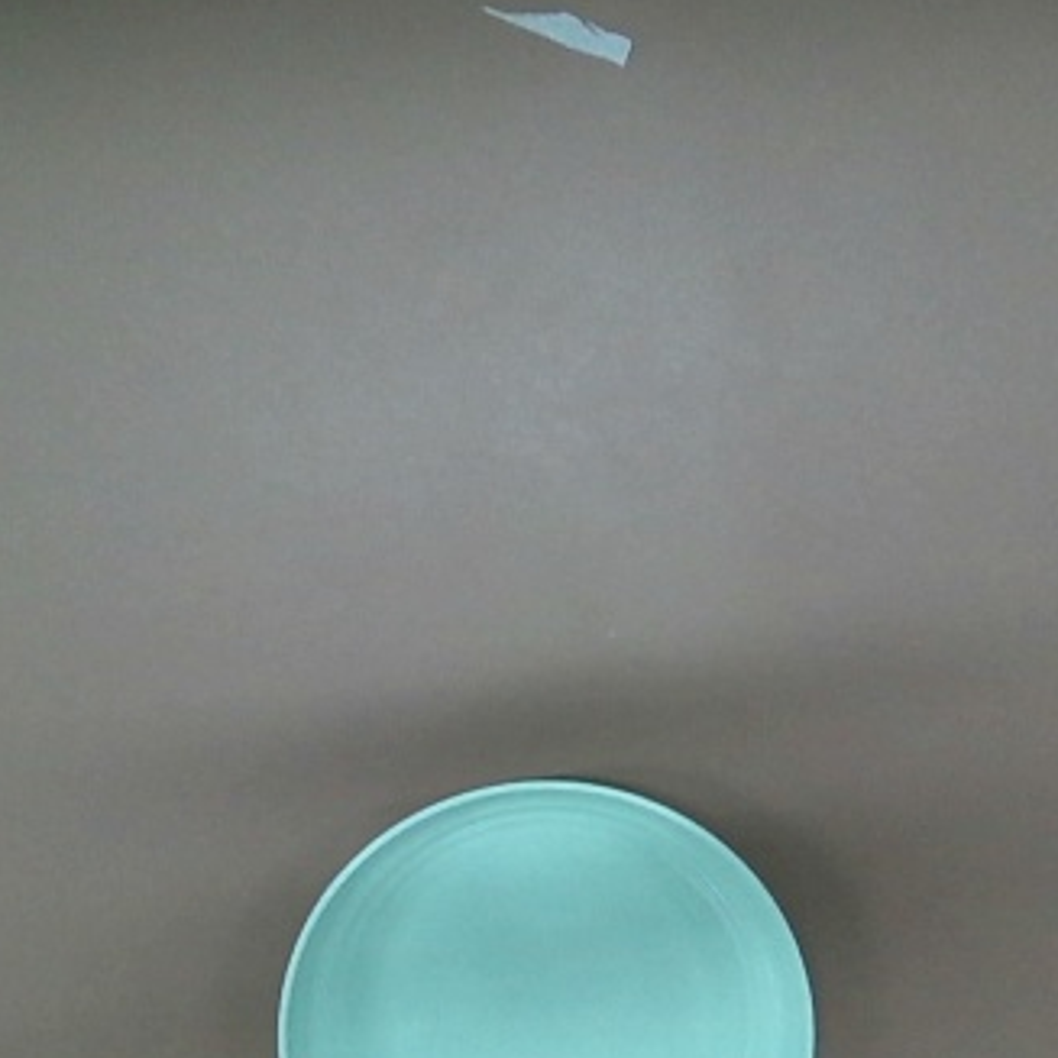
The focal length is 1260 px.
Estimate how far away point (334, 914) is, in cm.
46.0
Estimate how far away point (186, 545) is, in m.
0.47
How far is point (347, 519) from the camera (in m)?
0.47
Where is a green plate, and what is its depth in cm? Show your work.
Location: (545, 1043)
Opposite edges: (279, 1036), (813, 1036)
Span in pixels = 813 - 279 = 534 px
Real span ≈ 19.7 cm
Depth = focal length × real span / span in pixels = 1260 × 19.7 / 534 = 46.5 cm
